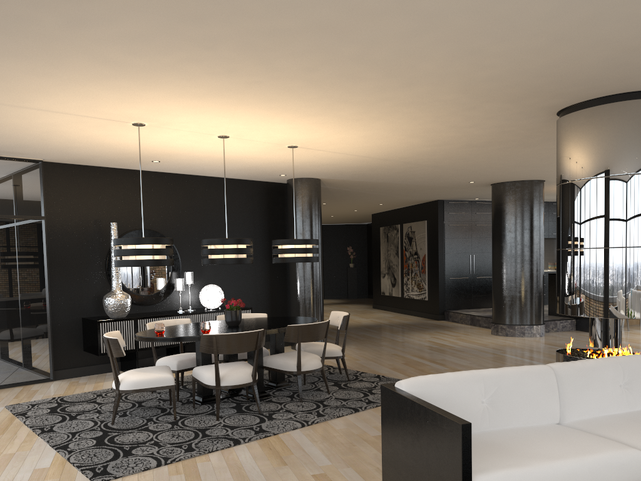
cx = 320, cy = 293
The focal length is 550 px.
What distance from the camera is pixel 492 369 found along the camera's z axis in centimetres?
311

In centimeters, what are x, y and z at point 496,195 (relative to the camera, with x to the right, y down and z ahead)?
(315, -174, 986)

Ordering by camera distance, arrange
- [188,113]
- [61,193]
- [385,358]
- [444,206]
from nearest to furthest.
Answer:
1. [188,113]
2. [61,193]
3. [385,358]
4. [444,206]

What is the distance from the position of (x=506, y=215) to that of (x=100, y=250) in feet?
22.0

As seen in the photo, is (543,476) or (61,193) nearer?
(543,476)

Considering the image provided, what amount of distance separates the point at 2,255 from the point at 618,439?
6585mm

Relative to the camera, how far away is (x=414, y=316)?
13604 millimetres

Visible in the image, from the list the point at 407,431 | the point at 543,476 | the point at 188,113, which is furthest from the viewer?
the point at 188,113

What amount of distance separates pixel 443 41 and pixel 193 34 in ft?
4.83

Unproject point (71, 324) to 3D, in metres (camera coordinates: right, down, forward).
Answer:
(-3.20, 0.40, 7.08)

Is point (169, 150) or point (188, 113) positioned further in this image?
point (169, 150)

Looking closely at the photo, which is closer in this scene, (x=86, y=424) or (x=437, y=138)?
(x=86, y=424)

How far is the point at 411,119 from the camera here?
5.18 meters

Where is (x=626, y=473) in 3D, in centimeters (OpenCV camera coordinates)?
(141, 83, 255)

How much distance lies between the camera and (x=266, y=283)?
9.03 meters

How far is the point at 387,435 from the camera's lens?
299 centimetres

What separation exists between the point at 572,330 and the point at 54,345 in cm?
881

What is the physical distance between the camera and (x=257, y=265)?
8.91m

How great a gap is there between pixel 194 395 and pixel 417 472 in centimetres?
321

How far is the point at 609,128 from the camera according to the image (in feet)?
14.9

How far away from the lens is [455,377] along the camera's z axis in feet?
9.85

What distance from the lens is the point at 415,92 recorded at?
4342 mm

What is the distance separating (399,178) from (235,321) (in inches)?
174
